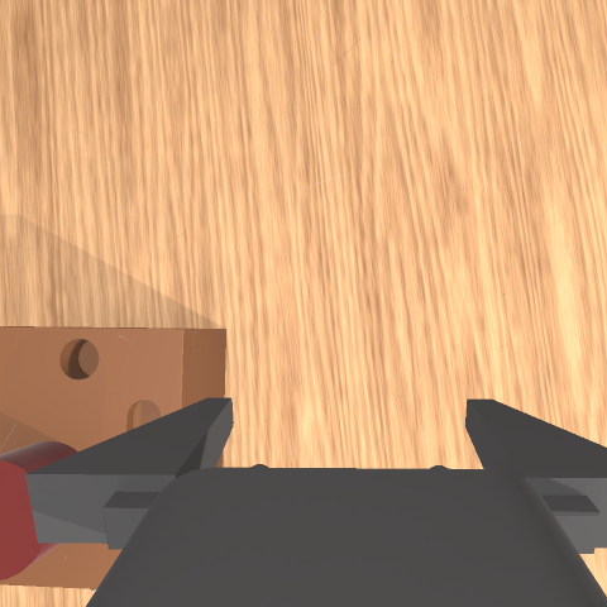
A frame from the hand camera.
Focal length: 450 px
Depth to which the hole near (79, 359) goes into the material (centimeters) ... 1.5
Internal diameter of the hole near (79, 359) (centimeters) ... 2.1
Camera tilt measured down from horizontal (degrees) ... 81
